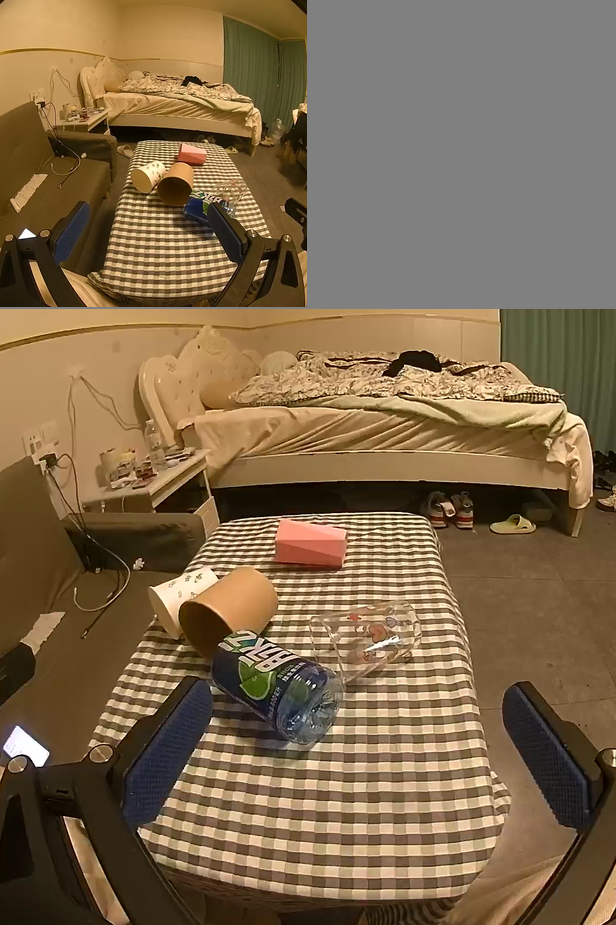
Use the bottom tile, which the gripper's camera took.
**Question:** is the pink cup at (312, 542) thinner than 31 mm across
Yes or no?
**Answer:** no

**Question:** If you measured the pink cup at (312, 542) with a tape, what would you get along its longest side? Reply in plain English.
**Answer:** It comes to about 101 mm.

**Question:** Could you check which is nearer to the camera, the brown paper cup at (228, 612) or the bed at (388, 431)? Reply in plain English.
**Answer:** The nearer one is the brown paper cup.

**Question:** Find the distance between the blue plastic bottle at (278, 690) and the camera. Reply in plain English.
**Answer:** It's about 258 mm away.

